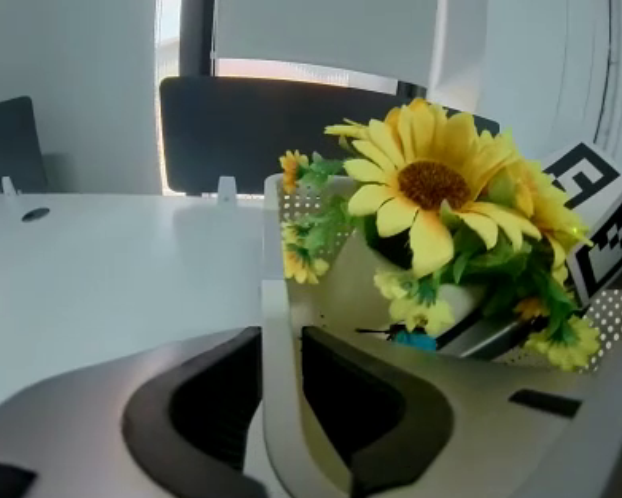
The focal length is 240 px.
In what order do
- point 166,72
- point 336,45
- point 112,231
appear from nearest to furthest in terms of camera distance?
1. point 112,231
2. point 166,72
3. point 336,45

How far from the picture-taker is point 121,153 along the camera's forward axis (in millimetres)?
524

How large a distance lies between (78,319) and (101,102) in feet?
2.014

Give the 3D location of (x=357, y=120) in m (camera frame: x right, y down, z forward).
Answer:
(0.096, -0.252, 0.430)

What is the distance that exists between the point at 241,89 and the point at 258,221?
0.814 ft

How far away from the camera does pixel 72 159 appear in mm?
487

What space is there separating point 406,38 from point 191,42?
2.160ft

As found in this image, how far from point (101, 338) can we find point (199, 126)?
1.243 feet

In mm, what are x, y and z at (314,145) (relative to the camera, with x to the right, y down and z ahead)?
(9, -204, 446)

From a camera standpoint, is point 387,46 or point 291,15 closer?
point 291,15

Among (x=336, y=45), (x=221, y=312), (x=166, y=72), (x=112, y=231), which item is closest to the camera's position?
(x=221, y=312)

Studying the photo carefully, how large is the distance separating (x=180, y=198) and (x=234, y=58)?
425mm

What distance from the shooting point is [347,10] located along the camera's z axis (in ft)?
1.590

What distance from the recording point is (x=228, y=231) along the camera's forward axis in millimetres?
393

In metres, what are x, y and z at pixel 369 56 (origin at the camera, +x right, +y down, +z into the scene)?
(0.193, -0.567, 0.576)

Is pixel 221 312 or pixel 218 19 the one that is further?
pixel 218 19

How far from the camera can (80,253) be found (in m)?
0.274

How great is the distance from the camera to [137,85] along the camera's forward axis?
437mm

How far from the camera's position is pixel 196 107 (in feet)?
1.176

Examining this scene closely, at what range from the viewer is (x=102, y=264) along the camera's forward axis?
0.886 ft

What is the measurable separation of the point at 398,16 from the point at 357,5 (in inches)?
5.55

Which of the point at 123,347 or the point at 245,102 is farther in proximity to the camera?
the point at 245,102

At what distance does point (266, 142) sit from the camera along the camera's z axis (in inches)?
16.75
